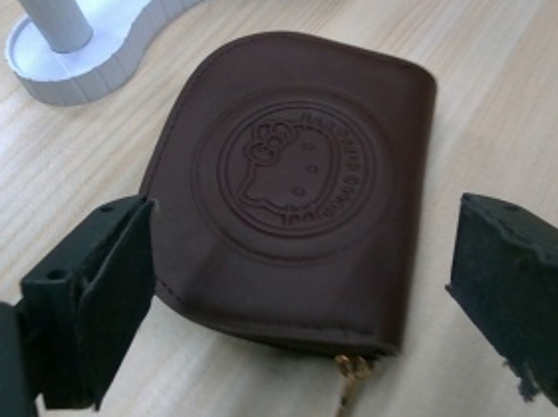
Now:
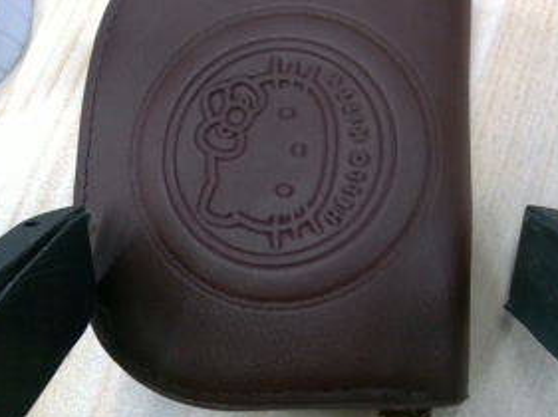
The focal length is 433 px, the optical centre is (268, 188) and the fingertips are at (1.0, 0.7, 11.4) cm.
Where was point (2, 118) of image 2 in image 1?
[96, 120]
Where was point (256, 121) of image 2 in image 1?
[287, 147]
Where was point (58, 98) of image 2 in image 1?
[144, 113]
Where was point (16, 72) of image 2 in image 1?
[117, 93]
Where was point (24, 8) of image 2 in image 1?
[138, 55]
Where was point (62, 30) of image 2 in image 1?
[158, 75]
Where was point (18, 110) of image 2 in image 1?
[110, 117]
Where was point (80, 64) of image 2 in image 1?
[165, 98]
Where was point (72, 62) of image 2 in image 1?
[160, 95]
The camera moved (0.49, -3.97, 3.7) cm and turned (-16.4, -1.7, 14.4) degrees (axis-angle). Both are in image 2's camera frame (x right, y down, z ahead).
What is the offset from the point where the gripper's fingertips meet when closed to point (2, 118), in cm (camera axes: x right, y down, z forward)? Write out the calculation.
Match in image 1: (96, 120)
Lens distortion: small
Without the rotation = (96, 120) rotated by (16.4, 1.7, -14.4) degrees = (70, 35)
Disparity in y = 35 − 118 = -83 px
Pixels from centre = 35 − 188 = -153 px
Depth = (focal length × move down − pixels from centre × move ahead) / disparity = (433 × (-3.97) − (-153) × 3.7) / (-83) = (-1719.01 − (-566.1)) / (-83) = -1152.91 / (-83) = 13.9 cm
Right of the camera = (x − centre x) × depth / focal length = (2 − 268) × 13.9 / 433 = -8.5 cm
Down from the camera = (y − centre y) × depth / focal length = (118 − 188) × 13.9 / 433 = -2.2 cm
Offset = (right, down, depth) − fingertips = (-8.5, -2.2, 13.9) − (1.0, 0.7, 11.4) = (-9.5, -2.9, 2.5) cm
Would closing now pinch that exact spot? no
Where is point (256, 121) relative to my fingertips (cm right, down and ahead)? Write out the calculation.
Match in image 1: (287, 147)
Lens distortion: small
Without the rotation = (287, 147) rotated by (16.4, 1.7, -14.4) degrees = (274, 10)
Disparity in y = 10 − 121 = -111 px
Pixels from centre = 10 − 188 = -178 px
Depth = (focal length × move down − pixels from centre × move ahead) / disparity = (433 × (-3.97) − (-178) × 3.7) / (-111) = (-1719.01 − (-658.6)) / (-111) = -1060.41 / (-111) = 9.6 cm
Right of the camera = (x − centre x) × depth / focal length = (256 − 268) × 9.6 / 433 = -0.3 cm
Down from the camera = (y − centre y) × depth / focal length = (121 − 188) × 9.6 / 433 = -1.5 cm
Offset = (right, down, depth) − fingertips = (-0.3, -1.5, 9.6) − (1.0, 0.7, 11.4) = (-1.3, -2.2, -1.8) cm
Would closing now pinch that exact spot? no
